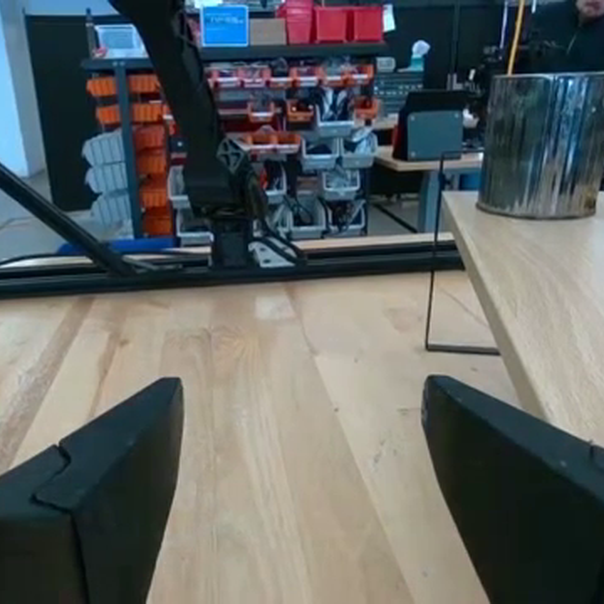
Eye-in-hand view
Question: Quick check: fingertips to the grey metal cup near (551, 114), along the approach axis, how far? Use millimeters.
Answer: roughly 258 millimeters

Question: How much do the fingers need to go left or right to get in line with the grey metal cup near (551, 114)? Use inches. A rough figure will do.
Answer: 7 inches to the right

